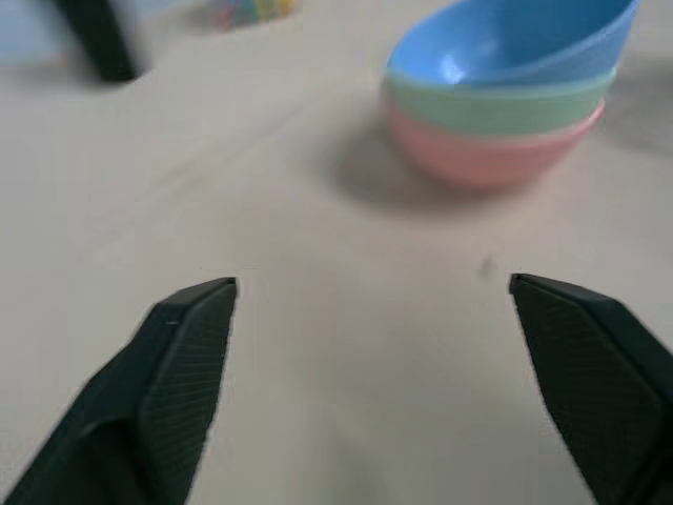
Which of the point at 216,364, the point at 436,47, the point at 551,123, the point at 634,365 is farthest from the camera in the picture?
the point at 436,47

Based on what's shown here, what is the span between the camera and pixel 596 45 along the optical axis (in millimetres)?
199

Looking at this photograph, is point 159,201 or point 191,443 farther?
point 159,201

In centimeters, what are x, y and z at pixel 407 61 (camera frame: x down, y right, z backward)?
(-13.1, 4.8, -28.0)

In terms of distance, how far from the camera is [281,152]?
1.132 feet

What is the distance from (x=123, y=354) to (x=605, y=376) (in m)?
0.076

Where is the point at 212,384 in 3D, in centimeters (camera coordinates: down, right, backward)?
(2.6, -2.4, -8.2)

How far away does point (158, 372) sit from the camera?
60mm

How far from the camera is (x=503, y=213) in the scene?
0.892 ft

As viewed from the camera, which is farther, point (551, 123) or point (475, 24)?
point (475, 24)

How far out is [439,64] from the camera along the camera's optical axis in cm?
29.8

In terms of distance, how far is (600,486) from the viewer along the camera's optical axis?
6.8cm

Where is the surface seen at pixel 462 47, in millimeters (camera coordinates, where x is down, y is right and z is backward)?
(-153, 93, -304)

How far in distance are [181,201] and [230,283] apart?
0.241 m

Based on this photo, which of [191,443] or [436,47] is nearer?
[191,443]

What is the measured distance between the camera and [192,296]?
81 mm

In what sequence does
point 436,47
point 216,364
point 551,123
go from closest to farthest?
point 216,364 < point 551,123 < point 436,47

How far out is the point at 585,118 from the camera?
0.223m

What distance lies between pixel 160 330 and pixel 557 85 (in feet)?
0.712

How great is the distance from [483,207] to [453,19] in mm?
143

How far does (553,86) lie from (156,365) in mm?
220

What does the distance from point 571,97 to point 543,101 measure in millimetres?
16

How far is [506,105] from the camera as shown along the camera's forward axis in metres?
0.205
